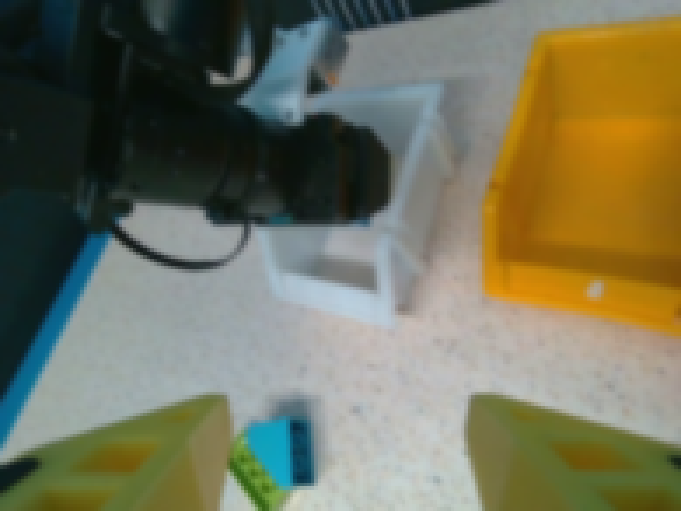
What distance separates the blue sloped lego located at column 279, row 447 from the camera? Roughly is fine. 30 cm
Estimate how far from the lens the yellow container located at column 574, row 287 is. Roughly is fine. 24 cm
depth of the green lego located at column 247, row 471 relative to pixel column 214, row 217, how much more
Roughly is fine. 10 cm
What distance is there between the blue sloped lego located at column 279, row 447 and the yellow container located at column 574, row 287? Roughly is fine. 23 cm
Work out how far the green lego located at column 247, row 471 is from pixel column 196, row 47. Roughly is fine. 30 cm
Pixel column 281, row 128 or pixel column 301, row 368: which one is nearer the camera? Pixel column 281, row 128
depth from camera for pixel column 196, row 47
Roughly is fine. 16 cm
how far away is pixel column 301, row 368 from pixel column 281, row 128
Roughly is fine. 21 cm
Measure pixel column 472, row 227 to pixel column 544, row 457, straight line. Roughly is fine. 29 cm
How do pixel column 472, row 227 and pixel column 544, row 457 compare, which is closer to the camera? Pixel column 544, row 457
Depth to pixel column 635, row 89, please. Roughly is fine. 28 cm
